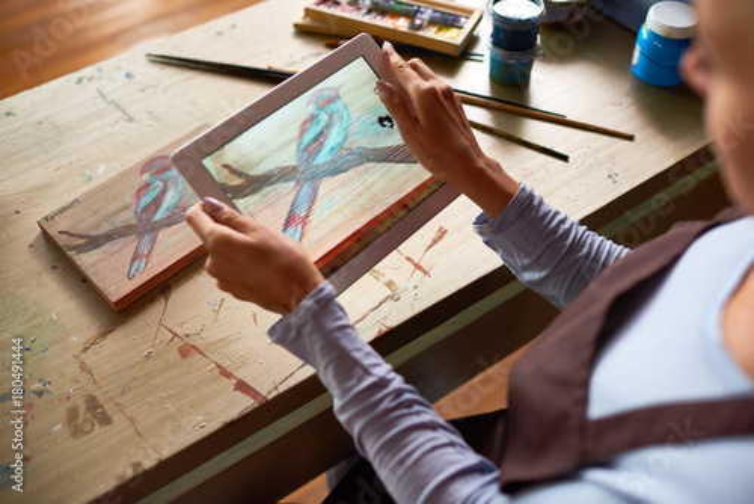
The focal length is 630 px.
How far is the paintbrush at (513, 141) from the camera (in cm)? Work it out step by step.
Opposite edges: (469, 122), (568, 159)
Real span across the line of sight ~ 17.4 cm
Span in pixels = sqrt((568 - 469)**2 + (159 - 122)**2) = 106 px
Depth = focal length * real span / span in pixels = 630 * 17.4 / 106 = 103.4 cm
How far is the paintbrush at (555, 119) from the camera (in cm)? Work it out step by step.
Opposite edges: (458, 97), (634, 136)
Real span across the line of sight ~ 30.6 cm
Span in pixels = sqrt((634 - 458)**2 + (136 - 97)**2) = 180 px
Depth = focal length * real span / span in pixels = 630 * 30.6 / 180 = 107.1 cm
